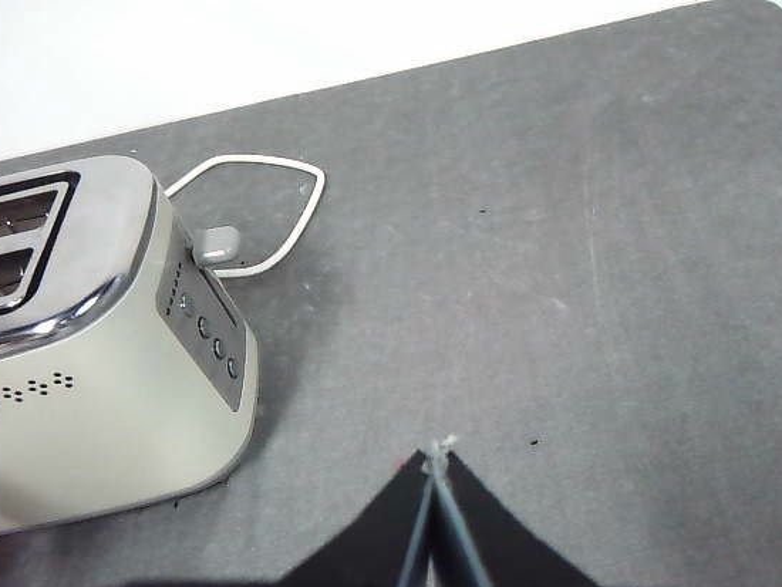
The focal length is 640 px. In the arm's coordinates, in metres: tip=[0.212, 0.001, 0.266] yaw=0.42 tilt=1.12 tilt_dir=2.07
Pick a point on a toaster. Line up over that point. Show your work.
Toaster: pixel (94, 370)
Going straight down, the gripper lands: below the picture
Offset right in the picture ≈ -0.198 m
Offset up in the picture ≈ 0.139 m
Picture right, in the arm's axes = (cos(yaw), sin(yaw)) = (cos(0.42), sin(0.42)) = (0.913, 0.408)
Picture up, in the arm's axes = (-sin(yaw), cos(yaw)) = (-0.408, 0.913)
Move = offset right · picture right + offset up · picture up = -0.198 · (0.913, 0.408) + 0.139 · (-0.408, 0.913) = (-0.237, 0.046) m
Goal = tip + move = (0.212, 0.001) + (-0.237, 0.046) = (-0.025, 0.047) m
Distance to move = √((-0.237)² + 0.046²) = 0.241 m
Lined up before moving (within 0.02 m)? 0.241 ≥ 0.02, so no
